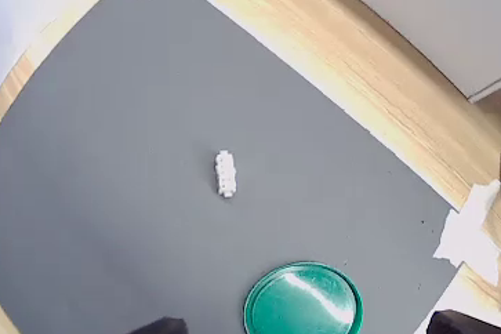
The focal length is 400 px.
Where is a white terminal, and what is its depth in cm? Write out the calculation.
Pixel: (227, 174)
Edges: (224, 151), (224, 198)
Apparent span = 198 - 151 = 47 px
Actual span ≈ 3.2 cm
Depth = focal length * actual span / apparent span = 400 * 3.2 / 47 = 27.2 cm
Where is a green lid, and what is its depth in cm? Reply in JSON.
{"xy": [302, 312], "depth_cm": 24.8}
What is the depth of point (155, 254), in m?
0.241
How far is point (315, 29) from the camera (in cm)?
32.2
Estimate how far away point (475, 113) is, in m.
0.335
